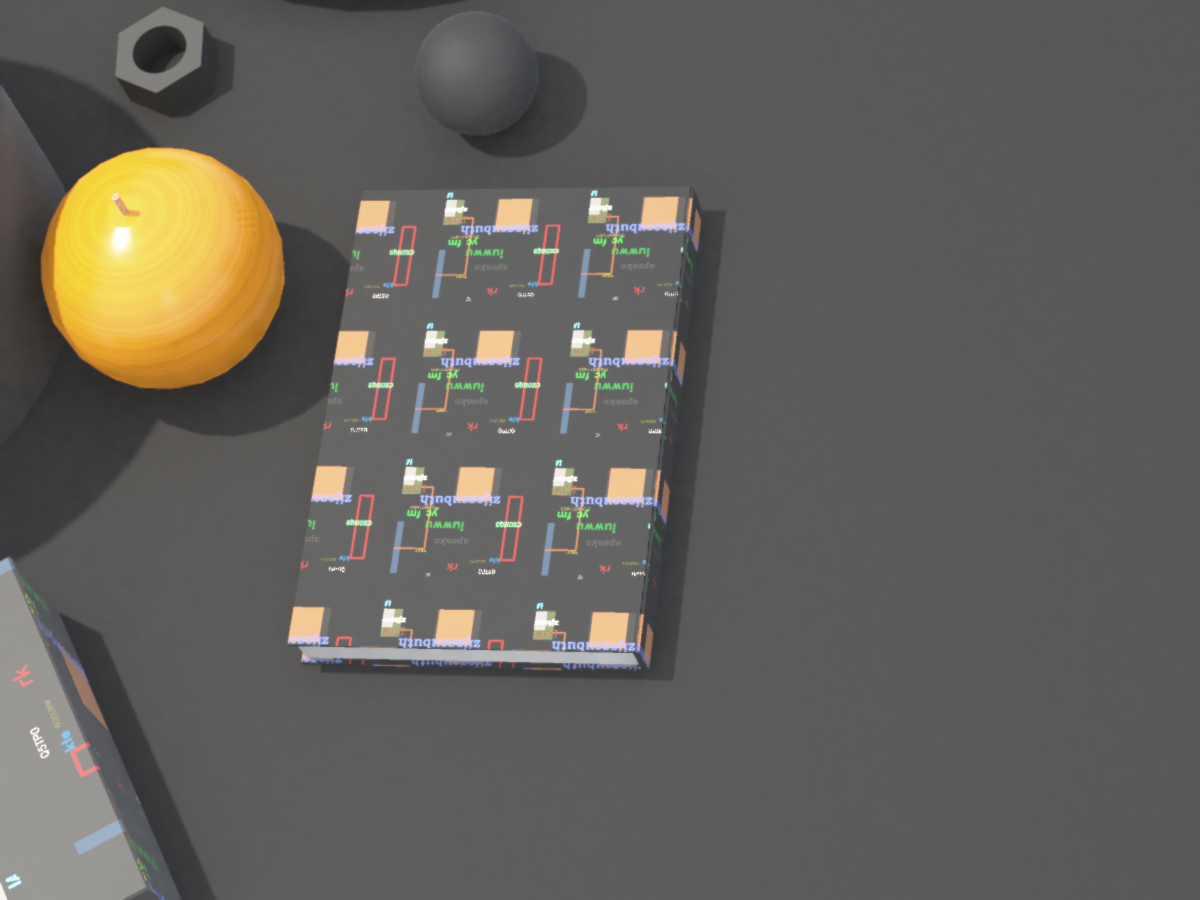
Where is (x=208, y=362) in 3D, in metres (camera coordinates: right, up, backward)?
(-0.131, 0.029, -1.136)

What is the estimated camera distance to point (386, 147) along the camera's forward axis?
120.2 cm

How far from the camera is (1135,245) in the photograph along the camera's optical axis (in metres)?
1.119

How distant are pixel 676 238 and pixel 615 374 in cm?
5.4

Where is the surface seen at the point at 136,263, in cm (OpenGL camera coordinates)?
(-15.2, 6.1, -111.5)

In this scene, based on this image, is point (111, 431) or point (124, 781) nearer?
point (124, 781)

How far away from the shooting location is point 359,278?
116.0 centimetres

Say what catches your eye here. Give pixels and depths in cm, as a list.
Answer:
- book (500, 430): 112.2 cm

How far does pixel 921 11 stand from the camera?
1.178m

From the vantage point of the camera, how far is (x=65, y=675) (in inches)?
43.02

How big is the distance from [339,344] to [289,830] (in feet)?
0.553

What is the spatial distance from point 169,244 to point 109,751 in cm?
16.6

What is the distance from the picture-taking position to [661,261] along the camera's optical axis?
1137 mm

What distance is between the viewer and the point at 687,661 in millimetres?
1087

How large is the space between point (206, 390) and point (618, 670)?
0.187m

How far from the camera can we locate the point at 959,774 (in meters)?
1.050

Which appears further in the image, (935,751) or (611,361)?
(611,361)
